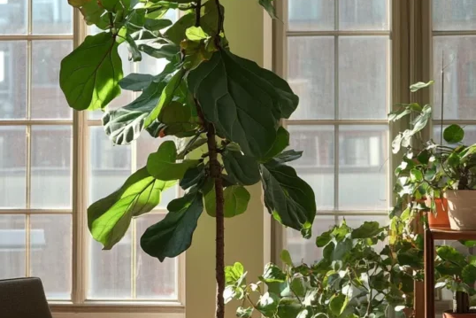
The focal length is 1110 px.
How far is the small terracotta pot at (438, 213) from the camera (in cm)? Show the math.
Endpoints: (435, 197), (440, 229)
Actual size ≈ 13.7 cm
Size in the image = sqrt((440 - 435)^2 + (229 - 197)^2) = 32 px
Distance = focal length * actual size / size in the image = 1110 * 13.7 / 32 = 475.2 cm
